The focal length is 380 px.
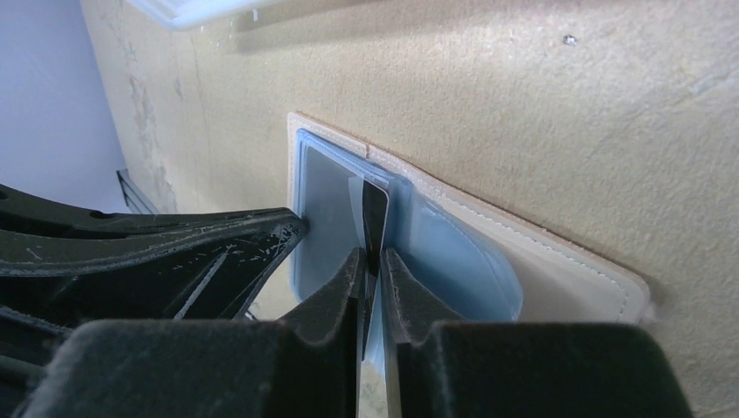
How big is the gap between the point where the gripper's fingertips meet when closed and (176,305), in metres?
0.085

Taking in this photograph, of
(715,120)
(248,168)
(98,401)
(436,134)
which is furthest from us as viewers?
(248,168)

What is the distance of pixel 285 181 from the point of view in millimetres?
210

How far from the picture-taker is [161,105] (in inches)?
13.60

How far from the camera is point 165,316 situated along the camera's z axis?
0.155m

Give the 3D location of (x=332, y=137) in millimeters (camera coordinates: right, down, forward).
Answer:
(-19, -34, 164)

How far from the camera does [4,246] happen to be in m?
0.117

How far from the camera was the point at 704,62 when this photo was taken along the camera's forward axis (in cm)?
7.1

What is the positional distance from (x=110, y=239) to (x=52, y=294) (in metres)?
0.026

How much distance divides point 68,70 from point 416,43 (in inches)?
25.12

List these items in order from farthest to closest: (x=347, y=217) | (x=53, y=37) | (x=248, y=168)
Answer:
(x=53, y=37) > (x=248, y=168) > (x=347, y=217)

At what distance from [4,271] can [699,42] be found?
0.184 meters

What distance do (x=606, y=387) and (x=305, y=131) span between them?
16.5cm

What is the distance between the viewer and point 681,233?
8.2 cm

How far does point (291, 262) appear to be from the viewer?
8.72 inches

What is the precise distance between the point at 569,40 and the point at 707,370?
82 millimetres

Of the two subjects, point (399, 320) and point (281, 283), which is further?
point (281, 283)

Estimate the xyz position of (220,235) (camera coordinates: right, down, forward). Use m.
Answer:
(-0.065, 0.008, 0.156)

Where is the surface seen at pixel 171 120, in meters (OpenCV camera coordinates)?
(-0.185, -0.085, 0.337)

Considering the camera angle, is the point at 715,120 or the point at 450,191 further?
the point at 450,191

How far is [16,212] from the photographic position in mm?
132

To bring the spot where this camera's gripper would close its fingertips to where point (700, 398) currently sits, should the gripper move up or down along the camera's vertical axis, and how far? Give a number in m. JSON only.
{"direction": "down", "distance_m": 0.028}

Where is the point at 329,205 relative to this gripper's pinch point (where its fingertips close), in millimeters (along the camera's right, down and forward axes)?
(-20, -20, 23)

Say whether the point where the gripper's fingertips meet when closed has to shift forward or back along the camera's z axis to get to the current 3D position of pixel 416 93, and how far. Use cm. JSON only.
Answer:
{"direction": "back", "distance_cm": 2.5}

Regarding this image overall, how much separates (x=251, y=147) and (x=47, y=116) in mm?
516

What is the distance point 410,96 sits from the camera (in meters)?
0.127
